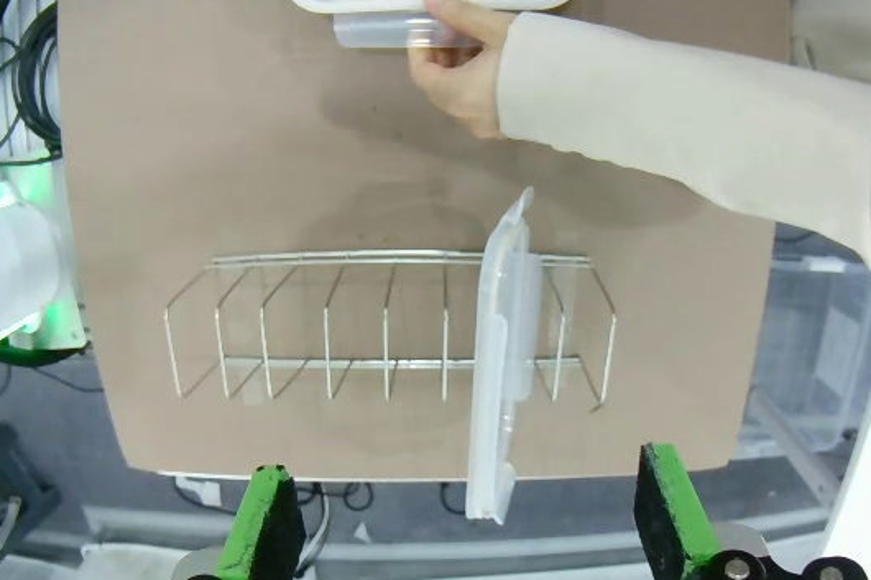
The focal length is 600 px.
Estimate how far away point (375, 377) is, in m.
0.487
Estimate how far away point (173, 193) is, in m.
0.419
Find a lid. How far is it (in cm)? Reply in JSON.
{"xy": [508, 286], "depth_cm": 31.1}
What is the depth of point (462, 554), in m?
1.722
